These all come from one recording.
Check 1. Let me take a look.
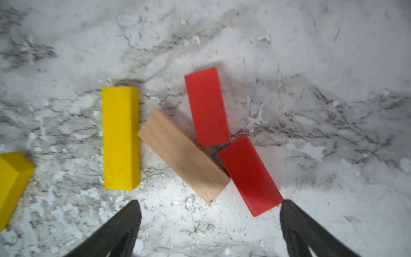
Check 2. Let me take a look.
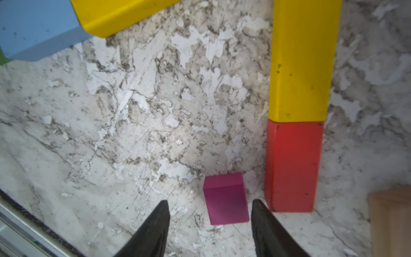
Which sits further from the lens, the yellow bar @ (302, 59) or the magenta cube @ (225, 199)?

the magenta cube

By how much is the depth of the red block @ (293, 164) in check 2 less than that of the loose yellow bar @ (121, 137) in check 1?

4.2 cm

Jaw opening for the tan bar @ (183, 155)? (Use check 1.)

3.1 cm

